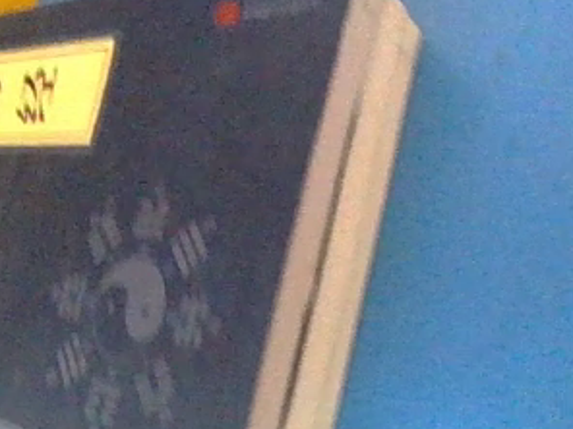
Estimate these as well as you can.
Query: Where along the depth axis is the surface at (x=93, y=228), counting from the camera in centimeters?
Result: About 19.0 centimeters from the camera.
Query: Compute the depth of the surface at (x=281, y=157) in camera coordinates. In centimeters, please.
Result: Somewhere near 16.0 centimeters.
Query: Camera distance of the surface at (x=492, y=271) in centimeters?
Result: Somewhere near 15.5 centimeters.
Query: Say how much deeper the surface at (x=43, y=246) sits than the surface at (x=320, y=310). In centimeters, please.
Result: The surface at (x=43, y=246) is 4.4 centimeters farther back.
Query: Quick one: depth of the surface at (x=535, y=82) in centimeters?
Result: Roughly 16.5 centimeters.
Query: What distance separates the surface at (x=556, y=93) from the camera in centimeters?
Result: It's about 16.1 centimeters away.
